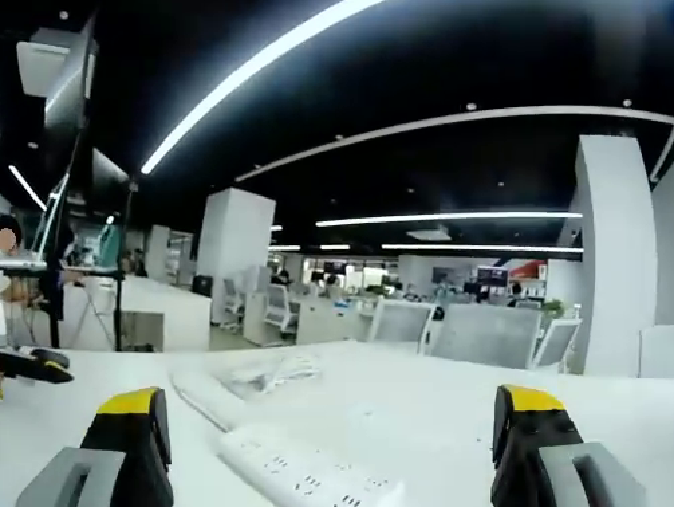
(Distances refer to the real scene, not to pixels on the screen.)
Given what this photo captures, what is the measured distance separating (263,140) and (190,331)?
2553 millimetres

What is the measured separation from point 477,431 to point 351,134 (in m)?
3.133

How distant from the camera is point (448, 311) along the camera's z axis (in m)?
1.182

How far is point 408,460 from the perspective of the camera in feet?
0.959

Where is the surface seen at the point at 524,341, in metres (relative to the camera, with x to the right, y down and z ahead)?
(0.686, 0.308, 0.831)

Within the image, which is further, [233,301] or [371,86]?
[233,301]

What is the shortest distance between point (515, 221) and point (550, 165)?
1756mm

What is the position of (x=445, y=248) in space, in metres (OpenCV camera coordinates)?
(1.984, -0.102, 4.928)

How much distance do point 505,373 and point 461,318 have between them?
408 mm

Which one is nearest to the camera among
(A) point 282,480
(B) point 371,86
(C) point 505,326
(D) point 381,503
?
(D) point 381,503

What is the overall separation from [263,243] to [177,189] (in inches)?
98.46

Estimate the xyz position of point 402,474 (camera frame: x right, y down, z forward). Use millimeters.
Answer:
(82, 266, 261)

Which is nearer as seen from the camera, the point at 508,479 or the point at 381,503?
the point at 508,479

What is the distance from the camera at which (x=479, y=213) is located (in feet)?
14.079

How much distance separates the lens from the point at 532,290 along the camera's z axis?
393.4cm

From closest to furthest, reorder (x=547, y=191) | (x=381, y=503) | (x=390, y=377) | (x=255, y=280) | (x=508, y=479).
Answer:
(x=508, y=479) → (x=381, y=503) → (x=390, y=377) → (x=547, y=191) → (x=255, y=280)

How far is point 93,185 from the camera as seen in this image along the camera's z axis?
3.628 ft

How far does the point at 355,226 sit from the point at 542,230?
3.450 metres

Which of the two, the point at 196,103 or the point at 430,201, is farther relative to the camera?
the point at 430,201

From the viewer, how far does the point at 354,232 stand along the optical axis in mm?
5260

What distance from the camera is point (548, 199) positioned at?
327.0 cm

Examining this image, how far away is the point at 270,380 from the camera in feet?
1.648

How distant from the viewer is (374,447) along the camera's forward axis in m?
0.330
